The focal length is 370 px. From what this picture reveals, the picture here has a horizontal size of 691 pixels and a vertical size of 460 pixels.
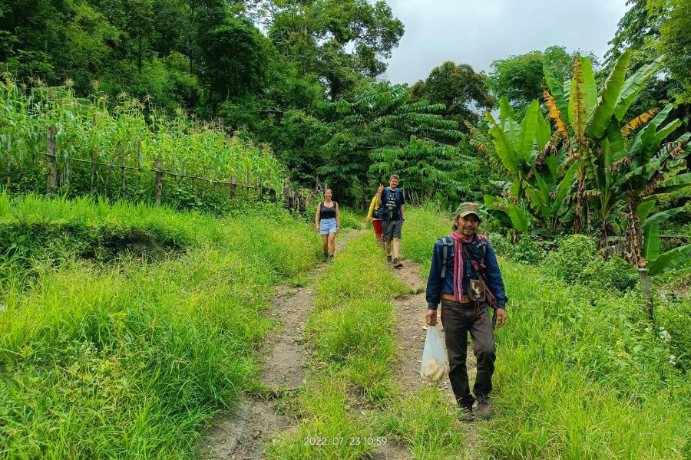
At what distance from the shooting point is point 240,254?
633 centimetres

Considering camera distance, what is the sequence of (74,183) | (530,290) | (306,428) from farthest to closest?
(74,183)
(530,290)
(306,428)

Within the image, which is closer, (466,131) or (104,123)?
(104,123)

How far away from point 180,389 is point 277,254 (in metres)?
4.57

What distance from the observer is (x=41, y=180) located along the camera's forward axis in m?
5.82

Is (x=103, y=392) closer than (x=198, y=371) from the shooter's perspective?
Yes

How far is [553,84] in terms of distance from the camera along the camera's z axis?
8656 mm

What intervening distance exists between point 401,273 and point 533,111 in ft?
16.1

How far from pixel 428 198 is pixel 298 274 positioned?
46.4 feet

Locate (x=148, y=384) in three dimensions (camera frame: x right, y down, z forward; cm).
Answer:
(-143, 112, 266)

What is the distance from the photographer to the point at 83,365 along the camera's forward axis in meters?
2.55

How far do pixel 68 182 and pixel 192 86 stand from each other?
1899 cm

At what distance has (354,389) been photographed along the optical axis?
3.60 m

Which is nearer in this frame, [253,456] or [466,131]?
[253,456]

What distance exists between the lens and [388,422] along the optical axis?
3.03m

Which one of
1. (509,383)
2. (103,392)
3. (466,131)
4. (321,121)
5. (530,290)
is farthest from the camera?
(466,131)

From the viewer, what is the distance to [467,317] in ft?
10.8

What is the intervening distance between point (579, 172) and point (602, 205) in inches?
32.2

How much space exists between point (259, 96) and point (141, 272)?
23.4 metres

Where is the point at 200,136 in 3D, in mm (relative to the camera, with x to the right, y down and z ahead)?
(-4065, -2642, 10305)

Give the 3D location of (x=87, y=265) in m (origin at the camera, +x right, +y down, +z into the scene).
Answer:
(-2.96, 0.41, 4.20)

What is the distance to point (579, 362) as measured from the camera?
338 centimetres

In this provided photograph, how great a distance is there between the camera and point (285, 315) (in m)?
5.39
